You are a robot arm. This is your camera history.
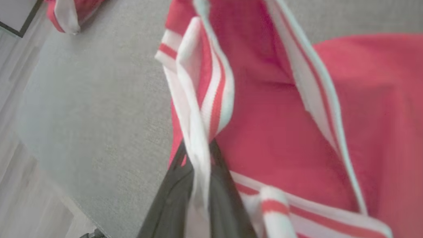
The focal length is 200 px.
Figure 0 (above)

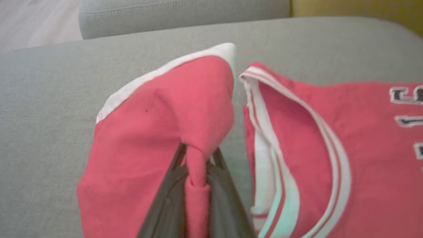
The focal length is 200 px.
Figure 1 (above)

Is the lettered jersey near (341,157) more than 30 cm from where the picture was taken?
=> No.
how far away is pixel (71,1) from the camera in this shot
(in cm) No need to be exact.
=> The depth is 128 cm.
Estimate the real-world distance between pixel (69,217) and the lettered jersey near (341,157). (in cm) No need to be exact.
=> 25 cm
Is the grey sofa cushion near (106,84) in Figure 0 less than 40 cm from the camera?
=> Yes.
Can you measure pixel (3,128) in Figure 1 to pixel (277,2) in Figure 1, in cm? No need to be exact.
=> Best guess: 58 cm.
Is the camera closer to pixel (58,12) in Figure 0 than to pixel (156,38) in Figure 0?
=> No.
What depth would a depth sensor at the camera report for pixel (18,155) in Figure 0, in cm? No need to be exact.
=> Approximately 106 cm.
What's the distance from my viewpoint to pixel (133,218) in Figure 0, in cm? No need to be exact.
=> 17 cm, roughly.
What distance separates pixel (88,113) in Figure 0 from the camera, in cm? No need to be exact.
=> Roughly 23 cm.
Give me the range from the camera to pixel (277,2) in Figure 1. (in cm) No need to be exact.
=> The camera is 49 cm from pixel (277,2) in Figure 1.
